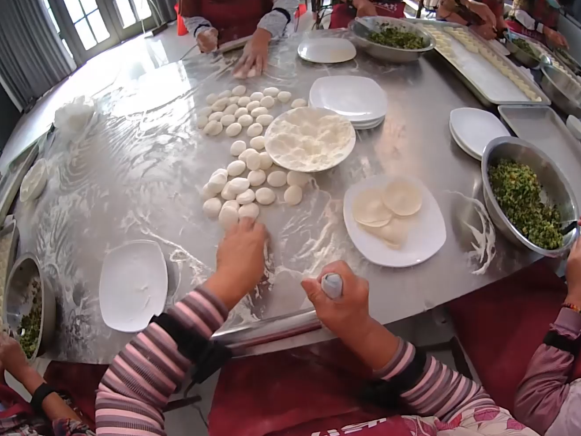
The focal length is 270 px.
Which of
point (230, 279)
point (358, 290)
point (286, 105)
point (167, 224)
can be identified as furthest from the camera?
point (286, 105)

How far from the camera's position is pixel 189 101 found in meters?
0.710

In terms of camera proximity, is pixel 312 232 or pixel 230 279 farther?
pixel 312 232

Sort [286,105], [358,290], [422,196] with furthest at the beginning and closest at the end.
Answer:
[286,105]
[422,196]
[358,290]

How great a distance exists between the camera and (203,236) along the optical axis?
0.494m

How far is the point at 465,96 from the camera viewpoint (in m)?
0.670

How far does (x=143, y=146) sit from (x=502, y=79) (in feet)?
4.097

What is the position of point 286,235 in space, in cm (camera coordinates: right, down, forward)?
(-0.7, 3.1, 48.0)

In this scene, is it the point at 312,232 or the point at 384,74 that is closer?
the point at 312,232

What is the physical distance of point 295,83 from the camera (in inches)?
26.94

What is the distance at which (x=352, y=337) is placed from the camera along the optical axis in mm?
319

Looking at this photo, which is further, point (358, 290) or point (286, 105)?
point (286, 105)

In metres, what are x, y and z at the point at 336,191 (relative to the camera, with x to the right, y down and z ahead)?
(0.087, -0.051, 0.508)

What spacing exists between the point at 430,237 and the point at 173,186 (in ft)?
1.756

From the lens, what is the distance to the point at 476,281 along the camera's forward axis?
404 mm

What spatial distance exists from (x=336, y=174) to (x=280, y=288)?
0.820ft

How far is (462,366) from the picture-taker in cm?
47.6

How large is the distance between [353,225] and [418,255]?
0.413 feet

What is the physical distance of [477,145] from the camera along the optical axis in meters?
0.524

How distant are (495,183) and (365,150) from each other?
0.972 feet

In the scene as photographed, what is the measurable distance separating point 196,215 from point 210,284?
0.213 m

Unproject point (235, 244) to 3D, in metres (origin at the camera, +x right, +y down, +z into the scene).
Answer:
(-0.080, 0.038, 0.390)

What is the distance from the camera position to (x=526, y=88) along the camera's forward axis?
2.116ft
